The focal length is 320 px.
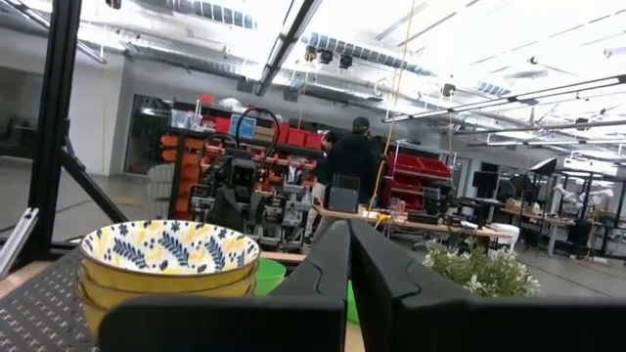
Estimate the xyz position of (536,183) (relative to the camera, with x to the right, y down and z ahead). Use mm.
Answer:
(3682, 76, 5146)

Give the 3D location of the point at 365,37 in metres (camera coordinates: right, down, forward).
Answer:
(0.764, -2.029, 4.533)

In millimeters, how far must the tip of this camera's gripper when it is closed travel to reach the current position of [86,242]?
194

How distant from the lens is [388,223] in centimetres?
314.9

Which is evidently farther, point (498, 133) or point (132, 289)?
point (498, 133)

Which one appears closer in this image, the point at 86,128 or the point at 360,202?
the point at 360,202

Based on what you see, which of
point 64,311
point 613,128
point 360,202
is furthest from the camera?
point 613,128

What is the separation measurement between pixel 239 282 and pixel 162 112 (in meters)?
4.987

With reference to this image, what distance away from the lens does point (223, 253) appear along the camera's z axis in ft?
0.936

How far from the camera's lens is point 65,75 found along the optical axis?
0.693 meters

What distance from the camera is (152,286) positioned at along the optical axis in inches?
7.12

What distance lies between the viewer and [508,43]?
13.628ft

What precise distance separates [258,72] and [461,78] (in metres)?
3.284

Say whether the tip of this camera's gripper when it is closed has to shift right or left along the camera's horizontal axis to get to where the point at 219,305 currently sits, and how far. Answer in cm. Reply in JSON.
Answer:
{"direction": "left", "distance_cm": 2.1}

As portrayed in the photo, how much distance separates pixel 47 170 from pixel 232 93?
4533mm

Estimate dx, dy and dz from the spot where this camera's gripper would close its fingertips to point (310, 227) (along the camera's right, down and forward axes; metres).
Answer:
(-0.028, 0.492, 3.223)

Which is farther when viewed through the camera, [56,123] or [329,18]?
[329,18]

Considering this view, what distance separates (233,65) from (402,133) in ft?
9.999

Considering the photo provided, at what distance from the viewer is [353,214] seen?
10.193ft

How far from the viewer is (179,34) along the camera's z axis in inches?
177.40

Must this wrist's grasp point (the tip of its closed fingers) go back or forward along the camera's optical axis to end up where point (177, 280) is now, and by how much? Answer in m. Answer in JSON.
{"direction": "forward", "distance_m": 0.074}

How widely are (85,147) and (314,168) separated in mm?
3279

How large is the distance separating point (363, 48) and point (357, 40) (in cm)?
13.9

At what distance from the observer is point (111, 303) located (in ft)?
0.600

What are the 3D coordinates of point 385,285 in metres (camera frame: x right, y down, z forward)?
(0.015, 0.021, 0.064)

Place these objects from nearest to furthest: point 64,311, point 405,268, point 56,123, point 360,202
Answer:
point 405,268
point 64,311
point 56,123
point 360,202

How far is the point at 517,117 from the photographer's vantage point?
17.938 ft
